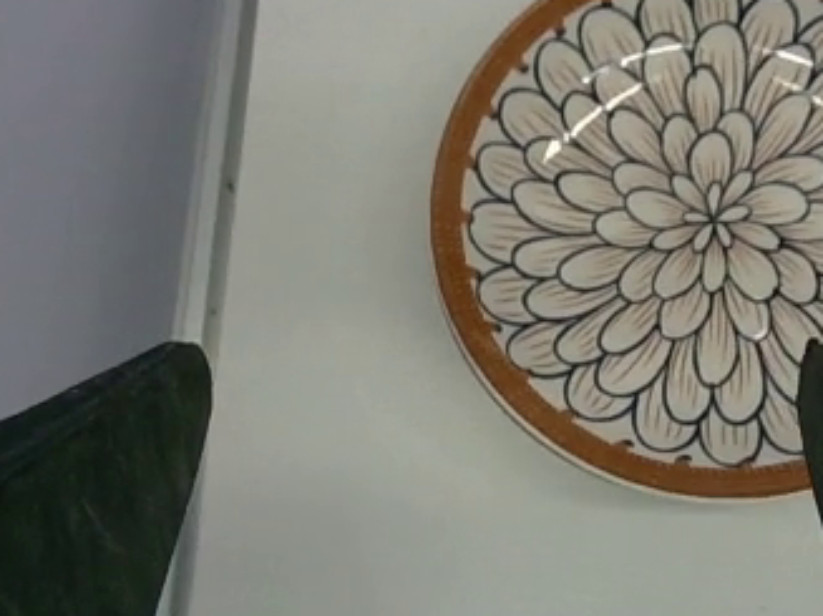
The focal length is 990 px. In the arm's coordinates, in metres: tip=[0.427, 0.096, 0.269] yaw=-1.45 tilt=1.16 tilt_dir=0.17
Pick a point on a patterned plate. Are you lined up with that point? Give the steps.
Patterned plate: pixel (726, 214)
Spot straight below the gripper: (597, 457)
Offset right in the picture ≈ 0.050 m
Offset up in the picture ≈ 0.090 m
Picture right, in the arm's axes = (cos(yaw), sin(yaw)) = (cos(-1.45), sin(-1.45)) = (0.121, -0.993)
Picture up, in the arm's axes = (-sin(yaw), cos(yaw)) = (0.993, 0.121)
Move = offset right × picture right + offset up × picture up = 0.050 × (0.121, -0.993) + 0.090 × (0.993, 0.121) = (0.095, -0.039) m
New position = tip + move = (0.427, 0.096) + (0.095, -0.039) = (0.522, 0.057) m
Distance to move = √(0.095² + (-0.039)²) = 0.103 m
Lined up (within 0.02 m)? 0.103 ≥ 0.02, so no
